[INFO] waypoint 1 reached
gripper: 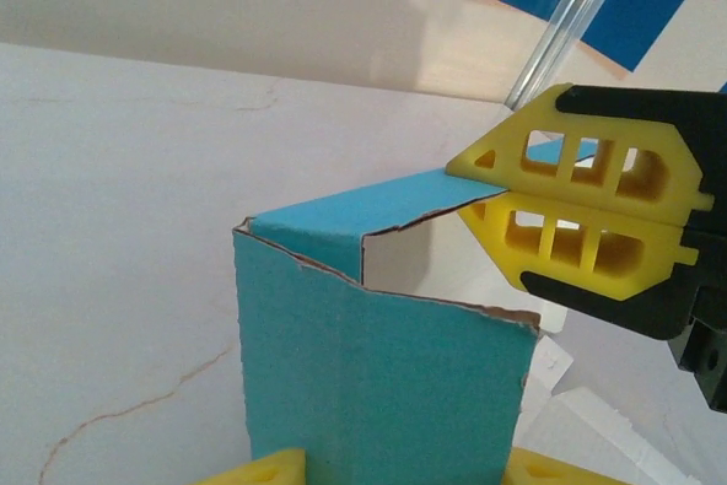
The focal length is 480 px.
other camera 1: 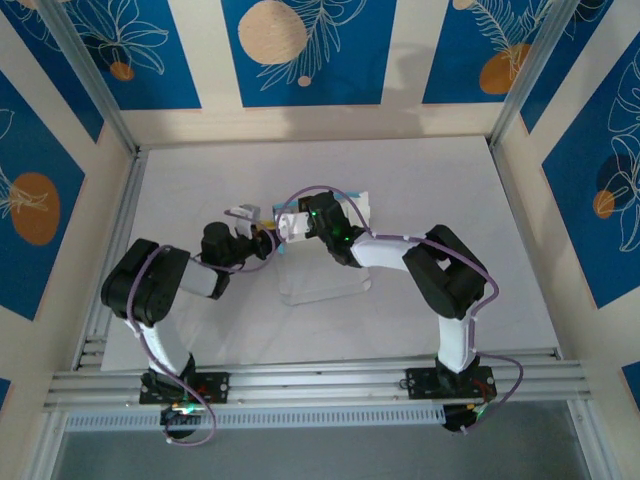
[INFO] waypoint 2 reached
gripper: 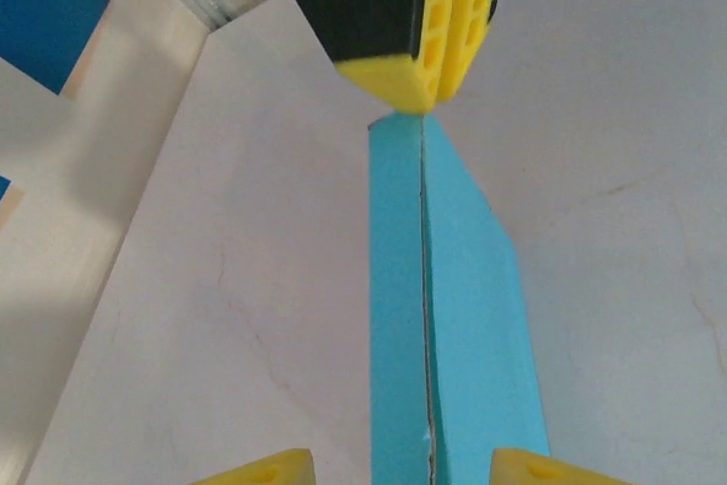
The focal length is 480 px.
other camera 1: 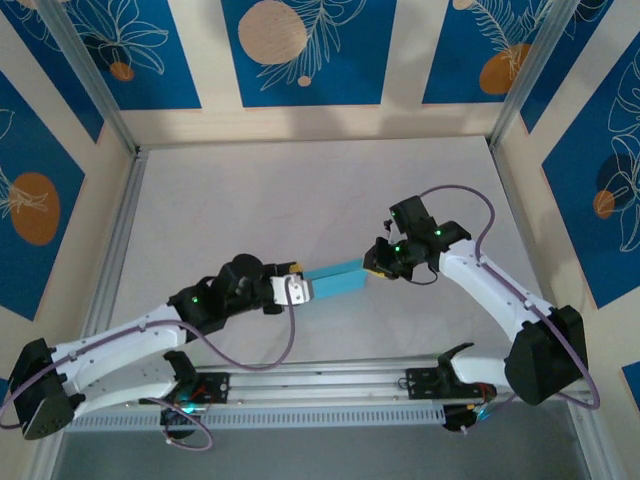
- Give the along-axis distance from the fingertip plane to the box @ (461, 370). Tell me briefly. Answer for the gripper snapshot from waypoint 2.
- Estimated 7.0 cm.
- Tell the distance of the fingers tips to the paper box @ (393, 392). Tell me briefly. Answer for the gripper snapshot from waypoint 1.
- approx 2.7 cm
